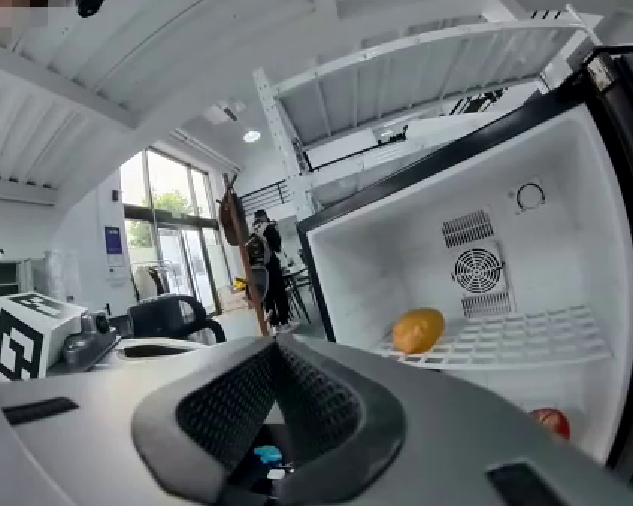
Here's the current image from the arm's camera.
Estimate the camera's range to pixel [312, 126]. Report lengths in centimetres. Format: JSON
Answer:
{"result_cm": 109.4}
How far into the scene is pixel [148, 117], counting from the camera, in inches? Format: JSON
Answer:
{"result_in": 55.3}
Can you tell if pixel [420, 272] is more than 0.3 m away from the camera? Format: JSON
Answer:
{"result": true}
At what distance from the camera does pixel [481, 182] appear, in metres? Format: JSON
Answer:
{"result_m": 0.330}
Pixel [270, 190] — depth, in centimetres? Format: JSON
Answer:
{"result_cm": 612.3}
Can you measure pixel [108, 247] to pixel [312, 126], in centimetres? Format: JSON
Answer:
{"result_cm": 345.1}
